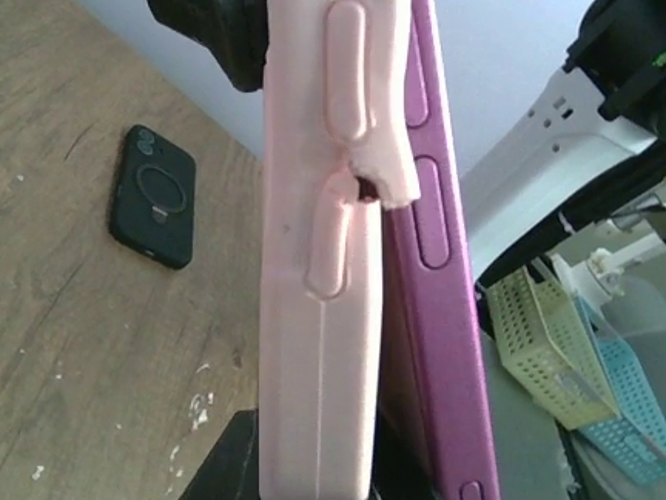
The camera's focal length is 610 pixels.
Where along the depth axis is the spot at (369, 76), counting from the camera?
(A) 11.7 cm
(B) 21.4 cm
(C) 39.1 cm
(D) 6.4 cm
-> (D)
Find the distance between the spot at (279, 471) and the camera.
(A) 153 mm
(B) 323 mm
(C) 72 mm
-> (C)
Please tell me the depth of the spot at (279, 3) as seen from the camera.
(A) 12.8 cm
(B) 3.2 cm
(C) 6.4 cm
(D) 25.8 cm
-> (C)
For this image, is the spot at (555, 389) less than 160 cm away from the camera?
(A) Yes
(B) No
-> (A)
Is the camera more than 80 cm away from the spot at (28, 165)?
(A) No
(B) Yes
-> (A)
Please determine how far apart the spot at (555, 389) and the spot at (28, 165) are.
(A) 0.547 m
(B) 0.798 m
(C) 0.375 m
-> (B)
